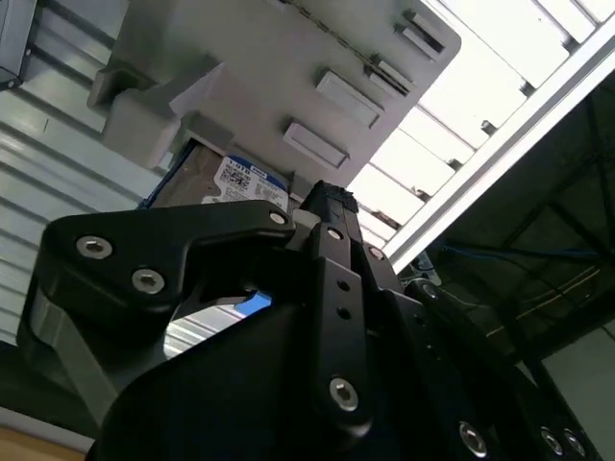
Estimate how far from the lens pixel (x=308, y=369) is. 2.6 in.
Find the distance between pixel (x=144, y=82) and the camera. 11.6 in.
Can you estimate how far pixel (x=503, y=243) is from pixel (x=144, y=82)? 52.9 in.
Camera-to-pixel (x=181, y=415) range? 2.2 in.
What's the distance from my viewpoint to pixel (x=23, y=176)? 14.0 in.
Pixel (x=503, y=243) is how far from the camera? 52.9 in.
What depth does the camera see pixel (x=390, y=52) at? 11.2 in.
